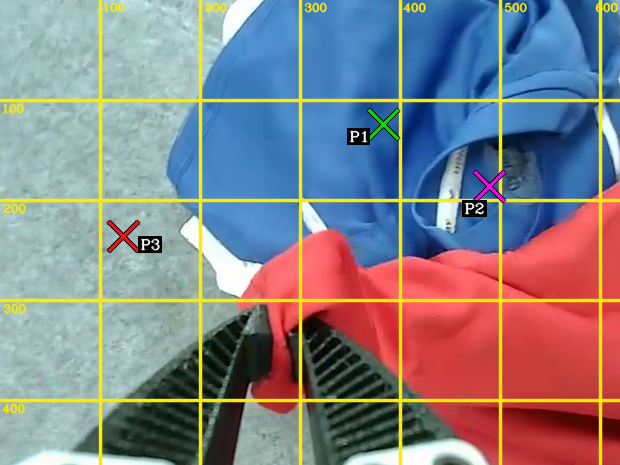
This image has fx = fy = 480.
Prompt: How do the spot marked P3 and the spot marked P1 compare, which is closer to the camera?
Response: spot marked P1

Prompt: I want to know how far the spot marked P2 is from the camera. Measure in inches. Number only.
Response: 8.2

